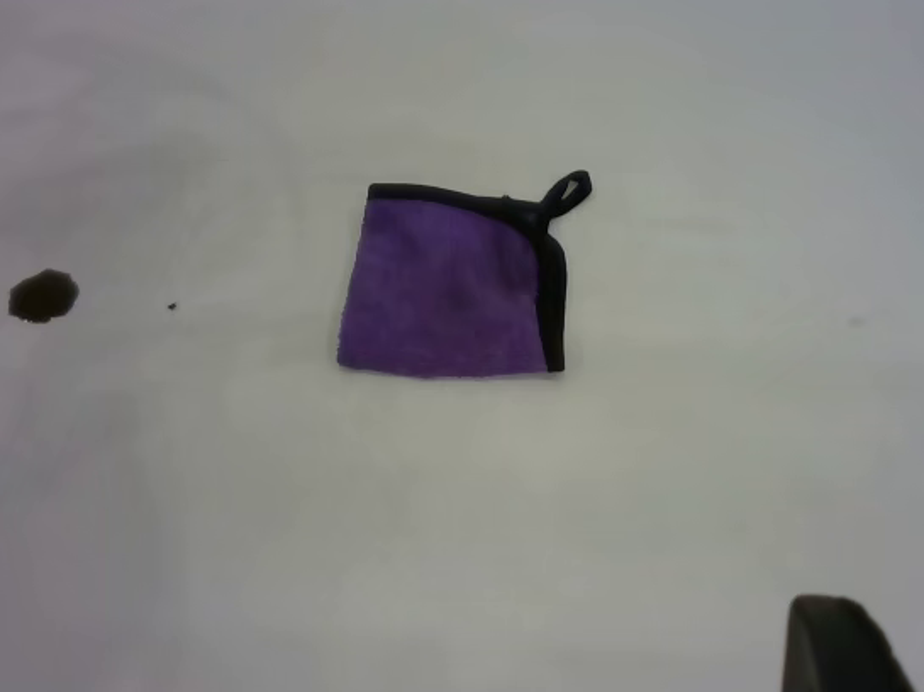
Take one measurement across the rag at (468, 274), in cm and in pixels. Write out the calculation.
Real span ~ 11.7 cm
Edge pixels: (351, 274), (567, 274)
Apparent span = 567 - 351 = 216 px
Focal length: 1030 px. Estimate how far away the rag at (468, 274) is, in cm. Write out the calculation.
Depth = focal length * real span / apparent span = 1030 * 11.7 / 216 = 55.8 cm
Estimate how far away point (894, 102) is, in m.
0.649
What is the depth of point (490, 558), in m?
0.488
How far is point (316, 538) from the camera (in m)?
0.492
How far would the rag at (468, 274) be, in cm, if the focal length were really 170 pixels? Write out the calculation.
Depth = focal length * real span / apparent span = 170 * 11.7 / 216 = 9.2 cm
